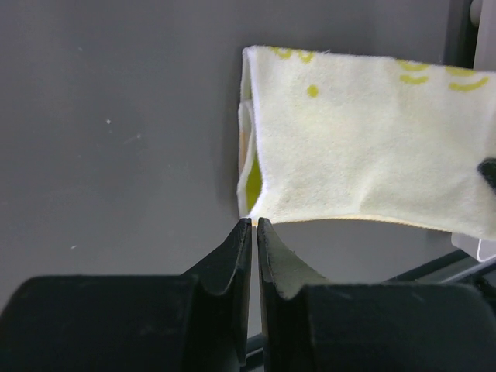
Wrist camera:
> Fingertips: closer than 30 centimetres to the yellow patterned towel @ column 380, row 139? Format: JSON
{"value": true}
